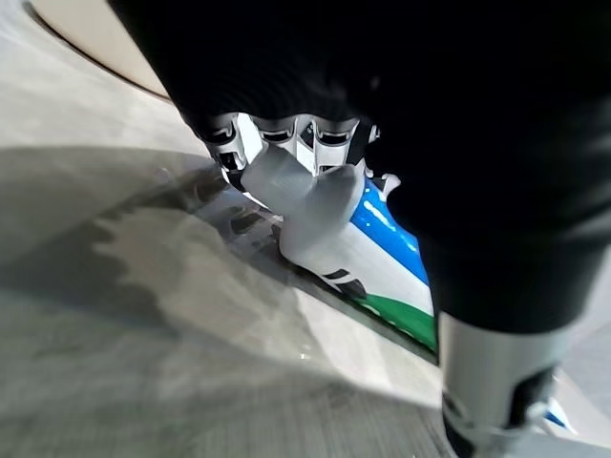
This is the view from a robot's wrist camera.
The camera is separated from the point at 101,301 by 8.8 cm.
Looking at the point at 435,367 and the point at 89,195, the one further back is the point at 435,367.
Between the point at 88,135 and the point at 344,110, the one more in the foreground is the point at 344,110.
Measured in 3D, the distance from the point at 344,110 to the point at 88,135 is 11.7 cm.
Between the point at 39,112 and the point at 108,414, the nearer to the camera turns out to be the point at 108,414.
